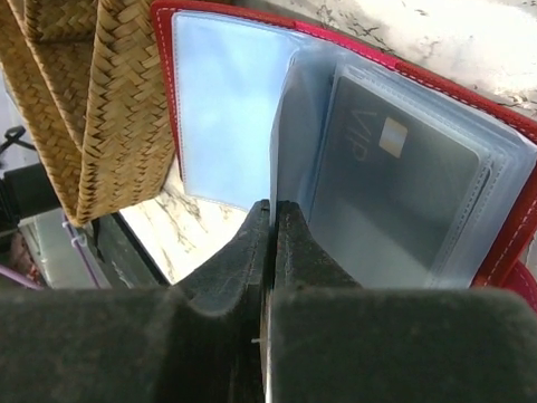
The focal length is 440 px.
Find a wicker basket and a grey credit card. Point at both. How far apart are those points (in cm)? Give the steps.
Wicker basket: at (63, 2), depth ≈ 24.5 cm
Grey credit card: at (398, 179), depth ≈ 14.5 cm
Offset across the image ≈ 19.1 cm
Depth offset = 24.5 − 14.5 = 10.0 cm
Total distance = √(offset across the image² + depth offset²) = √(19.1² + 10.0²) = 21.6 cm
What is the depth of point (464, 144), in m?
0.12
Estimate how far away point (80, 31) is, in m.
0.27
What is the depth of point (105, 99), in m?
0.20
